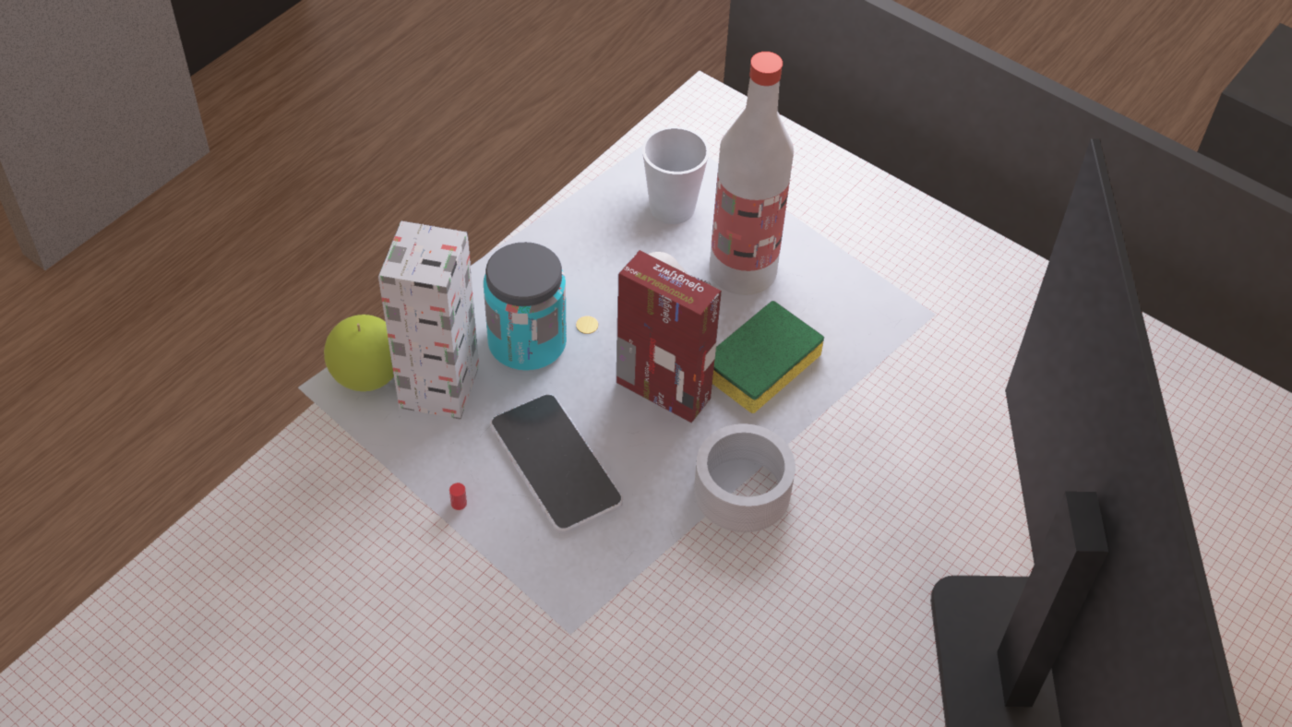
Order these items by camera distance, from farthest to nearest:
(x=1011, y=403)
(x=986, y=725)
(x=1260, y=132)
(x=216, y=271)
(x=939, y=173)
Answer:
1. (x=216, y=271)
2. (x=1260, y=132)
3. (x=939, y=173)
4. (x=1011, y=403)
5. (x=986, y=725)

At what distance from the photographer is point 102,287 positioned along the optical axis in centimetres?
291.1

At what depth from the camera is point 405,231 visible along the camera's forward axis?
151.6 cm

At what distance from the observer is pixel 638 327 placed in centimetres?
157.9

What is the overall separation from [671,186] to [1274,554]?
0.73 metres

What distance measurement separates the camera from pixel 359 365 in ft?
5.26

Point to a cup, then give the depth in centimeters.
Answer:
(674, 172), 173.6 centimeters

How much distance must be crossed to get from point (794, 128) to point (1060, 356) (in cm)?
62.6

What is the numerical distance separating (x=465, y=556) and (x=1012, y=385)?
55.4cm

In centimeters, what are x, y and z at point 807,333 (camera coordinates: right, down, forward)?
(17.0, -3.2, 168.2)

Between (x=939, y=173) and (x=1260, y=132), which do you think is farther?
(x=1260, y=132)

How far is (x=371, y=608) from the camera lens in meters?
1.50

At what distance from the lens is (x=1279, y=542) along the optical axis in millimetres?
1574

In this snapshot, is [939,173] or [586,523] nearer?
[586,523]

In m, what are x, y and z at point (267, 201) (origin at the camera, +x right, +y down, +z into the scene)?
(-0.723, -0.309, 3.053)

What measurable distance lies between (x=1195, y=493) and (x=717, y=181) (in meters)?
0.58

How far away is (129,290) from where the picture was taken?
290.9 centimetres

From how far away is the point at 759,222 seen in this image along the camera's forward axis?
1.66 m
